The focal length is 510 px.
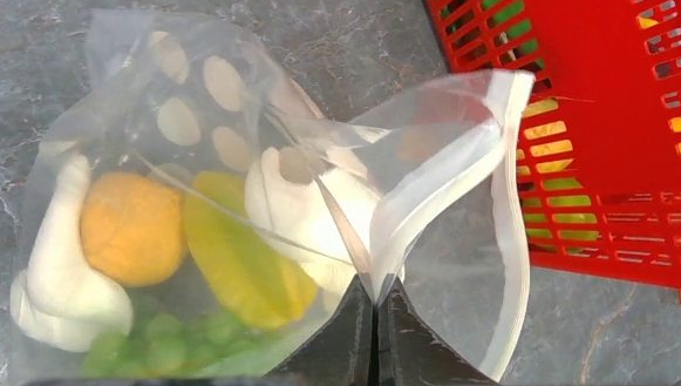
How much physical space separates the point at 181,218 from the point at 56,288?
0.07 meters

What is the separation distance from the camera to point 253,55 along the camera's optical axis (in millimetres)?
367

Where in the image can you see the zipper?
(517,208)

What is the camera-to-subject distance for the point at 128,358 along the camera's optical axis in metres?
0.29

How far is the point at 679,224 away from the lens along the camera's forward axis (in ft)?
1.01

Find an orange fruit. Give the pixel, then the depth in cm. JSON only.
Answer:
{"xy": [130, 228], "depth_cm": 29.8}

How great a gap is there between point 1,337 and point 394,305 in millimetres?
271

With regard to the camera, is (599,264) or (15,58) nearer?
(15,58)

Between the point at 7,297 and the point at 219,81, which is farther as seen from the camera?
the point at 219,81

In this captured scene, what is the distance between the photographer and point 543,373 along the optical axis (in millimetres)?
471

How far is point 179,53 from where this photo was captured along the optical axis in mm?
343

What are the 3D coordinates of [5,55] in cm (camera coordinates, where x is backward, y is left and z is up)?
(-31.0, 19.1, 7.8)

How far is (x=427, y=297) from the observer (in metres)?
0.40

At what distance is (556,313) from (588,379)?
85mm

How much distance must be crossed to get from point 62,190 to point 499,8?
315mm

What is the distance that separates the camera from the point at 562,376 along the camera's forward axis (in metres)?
0.48

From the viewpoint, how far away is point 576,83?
0.34 m

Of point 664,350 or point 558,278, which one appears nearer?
point 558,278

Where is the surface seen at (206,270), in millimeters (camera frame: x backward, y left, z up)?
(-292, 75, -44)
